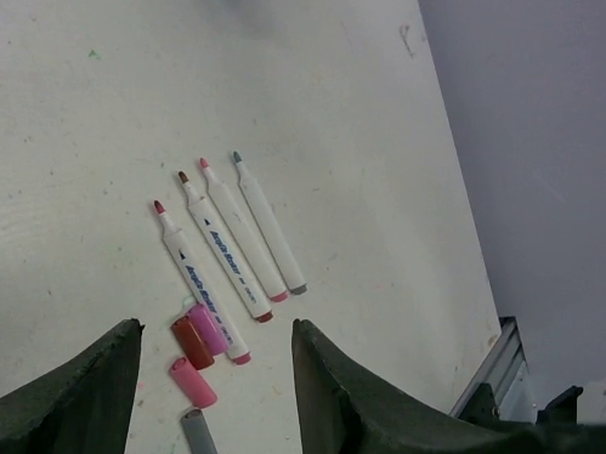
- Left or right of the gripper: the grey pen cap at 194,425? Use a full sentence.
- The side of the gripper that the grey pen cap at 194,425 is on is the left.
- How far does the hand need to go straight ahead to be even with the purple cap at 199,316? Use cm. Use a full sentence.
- The approach depth from the fingertips to the purple cap at 199,316 is about 7 cm.
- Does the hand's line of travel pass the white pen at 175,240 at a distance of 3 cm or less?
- No.
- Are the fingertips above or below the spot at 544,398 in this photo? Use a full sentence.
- In the photo, the fingertips are above the spot at 544,398.
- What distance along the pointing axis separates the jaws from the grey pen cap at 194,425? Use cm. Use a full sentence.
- For the fingertips to be even with the grey pen cap at 194,425, the arm must advance 2 cm.
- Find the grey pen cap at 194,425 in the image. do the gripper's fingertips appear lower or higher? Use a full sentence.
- In the image, the gripper's fingertips appear higher than the grey pen cap at 194,425.
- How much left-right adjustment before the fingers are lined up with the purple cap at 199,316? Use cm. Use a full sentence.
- The lateral move that lines the hand up with the purple cap at 199,316 is 2 cm left.
